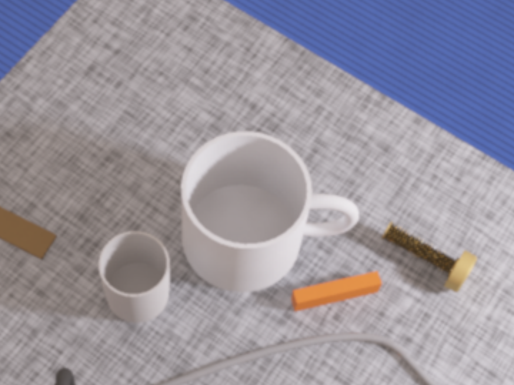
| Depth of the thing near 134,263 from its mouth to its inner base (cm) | 5.1 cm |
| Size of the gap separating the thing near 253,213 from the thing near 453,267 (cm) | 2.8 cm |
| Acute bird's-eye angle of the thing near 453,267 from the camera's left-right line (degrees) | 31 degrees |
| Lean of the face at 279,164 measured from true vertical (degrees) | 0 degrees |
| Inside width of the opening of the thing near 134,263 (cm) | 4.5 cm |
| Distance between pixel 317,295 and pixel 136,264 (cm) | 13.3 cm |
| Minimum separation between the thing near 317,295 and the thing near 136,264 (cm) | 8.8 cm |
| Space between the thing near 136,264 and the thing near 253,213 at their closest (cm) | 2.1 cm |
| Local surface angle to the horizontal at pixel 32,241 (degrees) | 1 degree |
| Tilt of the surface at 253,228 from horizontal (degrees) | 0 degrees |
